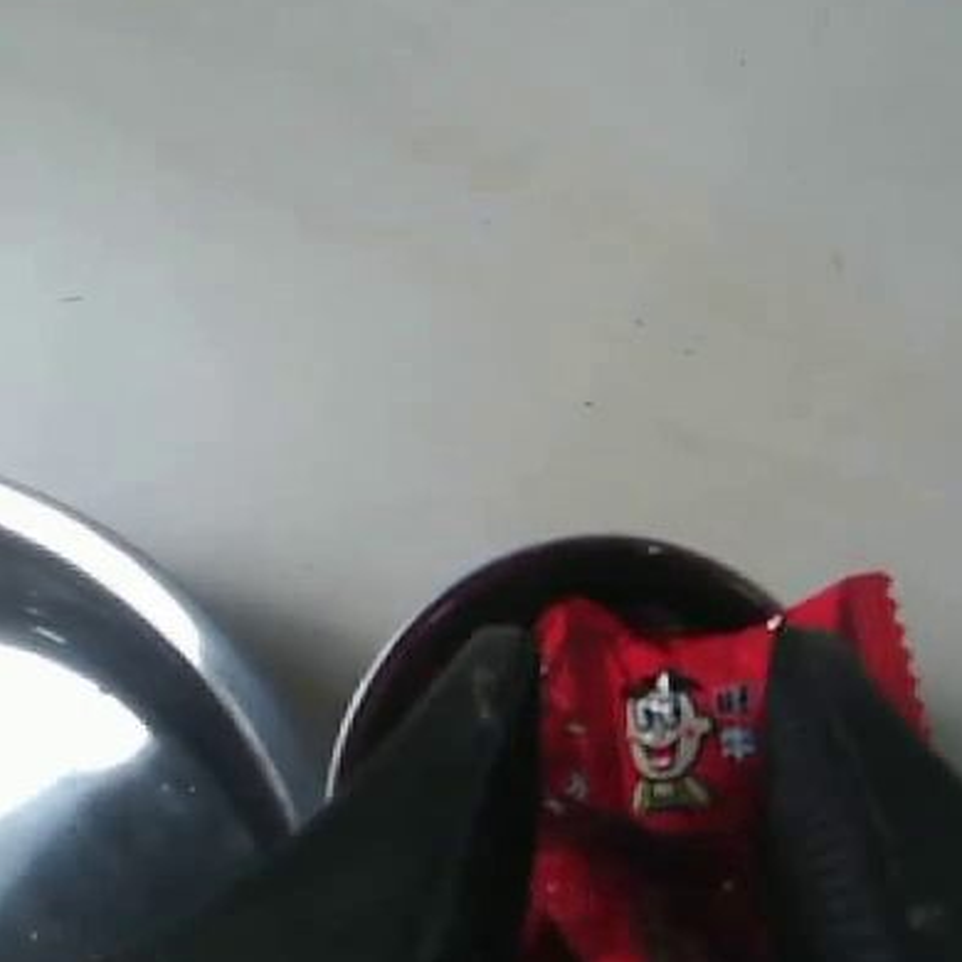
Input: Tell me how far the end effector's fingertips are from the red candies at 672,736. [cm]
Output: 1.0 cm
